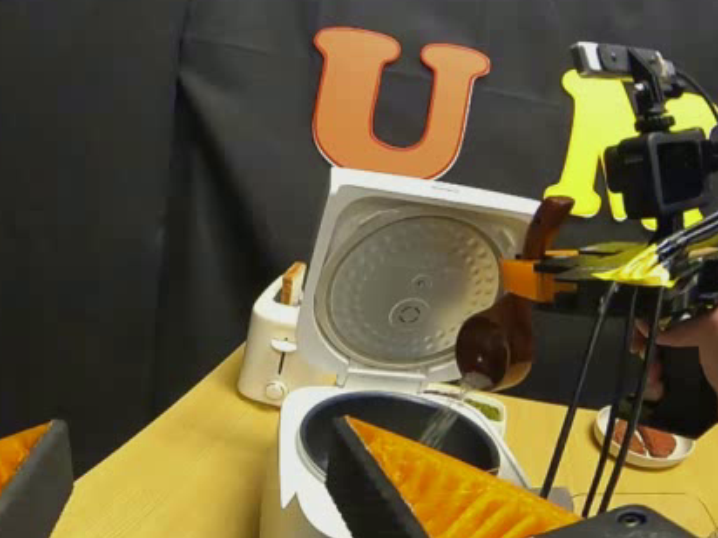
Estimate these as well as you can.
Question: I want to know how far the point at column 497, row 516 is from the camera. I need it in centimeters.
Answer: Roughly 10.6 centimeters.

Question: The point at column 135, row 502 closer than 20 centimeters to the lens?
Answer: No.

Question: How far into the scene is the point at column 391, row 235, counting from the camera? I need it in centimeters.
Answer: Roughly 49.1 centimeters.

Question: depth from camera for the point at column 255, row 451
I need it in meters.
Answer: Roughly 0.616 meters.

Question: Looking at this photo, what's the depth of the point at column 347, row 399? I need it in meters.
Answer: Roughly 0.547 meters.

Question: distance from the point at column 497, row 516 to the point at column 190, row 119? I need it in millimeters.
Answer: Roughly 939 millimeters.

